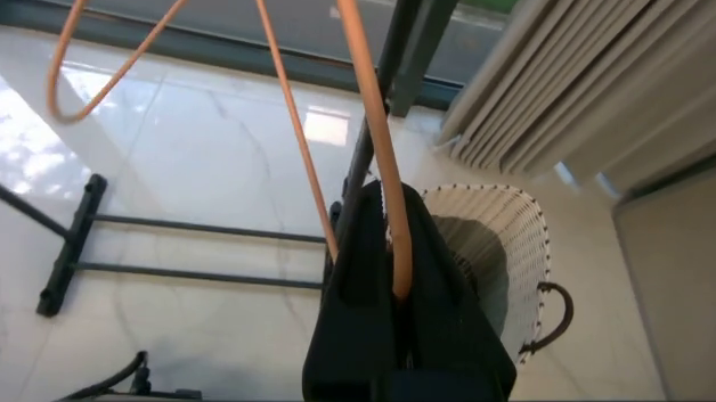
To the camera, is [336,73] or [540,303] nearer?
[540,303]

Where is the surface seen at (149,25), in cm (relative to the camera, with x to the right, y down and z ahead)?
(-74.4, -62.8, 129.3)

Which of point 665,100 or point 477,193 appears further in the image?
point 665,100

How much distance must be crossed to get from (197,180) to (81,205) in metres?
0.322

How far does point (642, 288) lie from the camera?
1262 millimetres

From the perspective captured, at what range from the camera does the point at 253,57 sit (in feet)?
4.355

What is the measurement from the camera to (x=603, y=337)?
1197 millimetres

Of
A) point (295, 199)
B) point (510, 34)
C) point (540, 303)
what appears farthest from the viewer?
point (295, 199)

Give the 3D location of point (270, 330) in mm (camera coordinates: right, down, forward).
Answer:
(-244, 364, 1025)

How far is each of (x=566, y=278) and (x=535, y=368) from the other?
333 millimetres

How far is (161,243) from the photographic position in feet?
3.490

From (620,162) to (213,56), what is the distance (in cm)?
154.0

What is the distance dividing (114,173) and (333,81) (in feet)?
2.599

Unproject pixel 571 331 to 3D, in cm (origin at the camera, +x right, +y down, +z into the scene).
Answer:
(69.0, 42.4, 118.3)

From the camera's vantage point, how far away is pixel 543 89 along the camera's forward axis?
41.10 inches

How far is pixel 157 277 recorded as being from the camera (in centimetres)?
102.5

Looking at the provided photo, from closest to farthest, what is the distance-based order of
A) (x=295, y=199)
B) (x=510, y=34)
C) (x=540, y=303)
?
(x=540, y=303) < (x=510, y=34) < (x=295, y=199)

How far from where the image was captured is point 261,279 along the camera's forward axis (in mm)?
1055

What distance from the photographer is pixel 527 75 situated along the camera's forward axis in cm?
101.2

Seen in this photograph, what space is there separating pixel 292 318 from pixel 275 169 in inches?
18.98

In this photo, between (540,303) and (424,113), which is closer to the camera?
(540,303)

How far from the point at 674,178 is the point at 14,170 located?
2158 millimetres

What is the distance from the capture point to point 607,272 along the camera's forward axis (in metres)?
1.301
